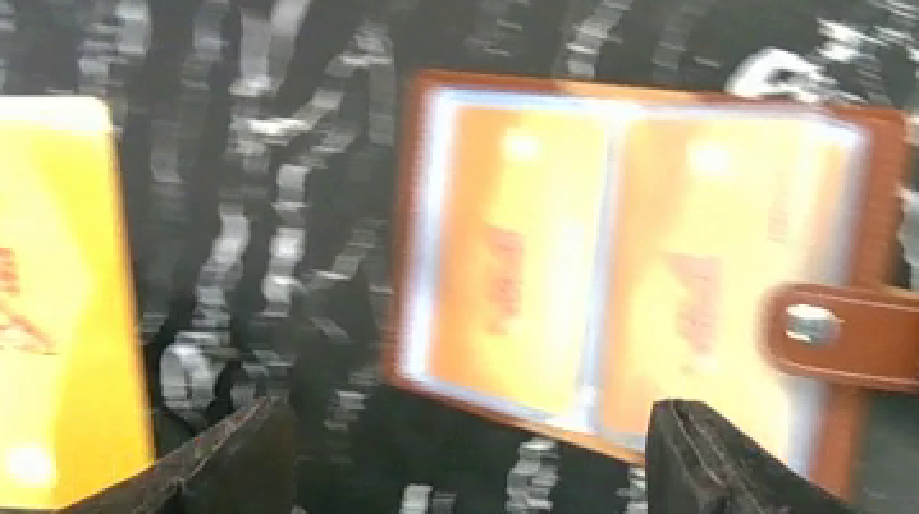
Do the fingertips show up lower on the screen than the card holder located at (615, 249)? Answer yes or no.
yes

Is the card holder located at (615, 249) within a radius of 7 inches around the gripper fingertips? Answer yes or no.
yes

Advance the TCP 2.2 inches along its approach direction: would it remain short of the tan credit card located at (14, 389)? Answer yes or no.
no

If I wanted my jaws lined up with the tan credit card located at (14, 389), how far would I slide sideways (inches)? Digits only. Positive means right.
-3.6

